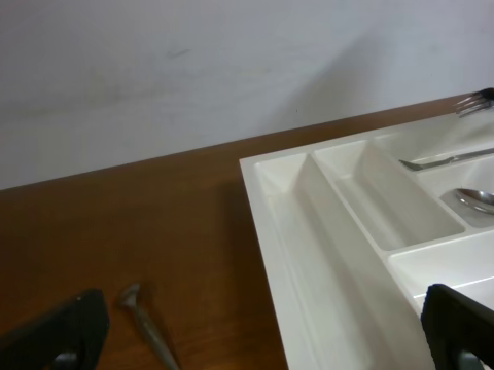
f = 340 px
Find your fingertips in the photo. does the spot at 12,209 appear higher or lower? In the photo, the spot at 12,209 appears higher than the fingertips.
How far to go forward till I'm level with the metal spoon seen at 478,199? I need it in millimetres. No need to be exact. The approach-axis offset between the TCP and the metal spoon seen at 478,199 is 249 millimetres.
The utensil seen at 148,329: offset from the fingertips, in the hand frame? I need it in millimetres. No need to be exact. The TCP reaches the utensil seen at 148,329 after a tool-frame translation of 103 millimetres left, 168 millimetres down and 134 millimetres forward.
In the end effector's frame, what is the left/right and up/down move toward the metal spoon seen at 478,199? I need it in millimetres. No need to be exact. To line the gripper up with the metal spoon seen at 478,199 in its own frame, it should move 230 millimetres right and 101 millimetres down.
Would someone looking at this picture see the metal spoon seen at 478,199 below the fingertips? No.
